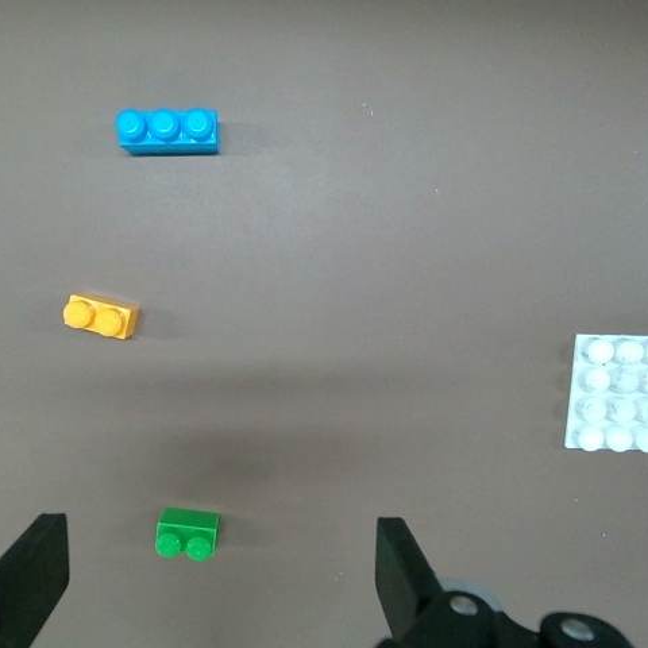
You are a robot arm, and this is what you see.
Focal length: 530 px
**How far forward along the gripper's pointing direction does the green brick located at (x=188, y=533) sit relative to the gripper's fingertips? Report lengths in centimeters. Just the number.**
36.6

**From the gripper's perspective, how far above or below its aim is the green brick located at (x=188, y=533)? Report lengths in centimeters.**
down by 18.4

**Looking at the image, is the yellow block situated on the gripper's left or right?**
left

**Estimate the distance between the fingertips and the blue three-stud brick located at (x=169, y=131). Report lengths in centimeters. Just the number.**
41.4

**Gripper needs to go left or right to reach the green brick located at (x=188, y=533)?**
left

